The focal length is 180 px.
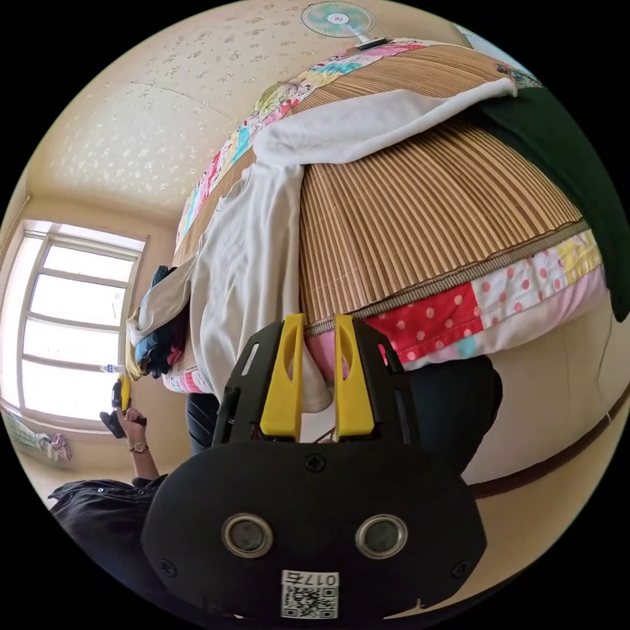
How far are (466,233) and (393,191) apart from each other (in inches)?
4.02

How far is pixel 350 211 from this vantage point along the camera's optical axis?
0.212 m

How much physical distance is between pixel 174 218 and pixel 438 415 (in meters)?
2.492

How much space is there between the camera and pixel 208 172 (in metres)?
1.026

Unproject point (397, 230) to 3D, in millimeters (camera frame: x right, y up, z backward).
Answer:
(89, 99, -175)

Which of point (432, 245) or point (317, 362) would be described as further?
point (317, 362)

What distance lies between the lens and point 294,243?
255 millimetres

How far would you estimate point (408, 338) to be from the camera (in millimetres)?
165

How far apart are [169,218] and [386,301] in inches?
95.04

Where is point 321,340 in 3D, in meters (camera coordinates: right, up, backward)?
(0.008, -0.023, -0.217)

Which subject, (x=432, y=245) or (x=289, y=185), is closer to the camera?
(x=432, y=245)

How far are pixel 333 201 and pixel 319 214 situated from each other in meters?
0.030

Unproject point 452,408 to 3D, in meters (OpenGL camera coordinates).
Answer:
(0.141, -0.090, -0.145)

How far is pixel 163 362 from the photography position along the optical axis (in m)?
0.694

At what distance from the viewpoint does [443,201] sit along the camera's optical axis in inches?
5.64

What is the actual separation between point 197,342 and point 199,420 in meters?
0.319

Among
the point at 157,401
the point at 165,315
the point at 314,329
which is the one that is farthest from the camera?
the point at 157,401

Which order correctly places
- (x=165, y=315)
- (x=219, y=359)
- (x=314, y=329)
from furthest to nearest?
(x=165, y=315) → (x=219, y=359) → (x=314, y=329)

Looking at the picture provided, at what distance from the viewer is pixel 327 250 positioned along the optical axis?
8.99 inches

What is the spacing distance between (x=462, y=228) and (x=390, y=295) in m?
0.103

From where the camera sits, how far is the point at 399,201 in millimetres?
174

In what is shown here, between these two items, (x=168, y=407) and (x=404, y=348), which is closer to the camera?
(x=404, y=348)

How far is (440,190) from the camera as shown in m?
0.145
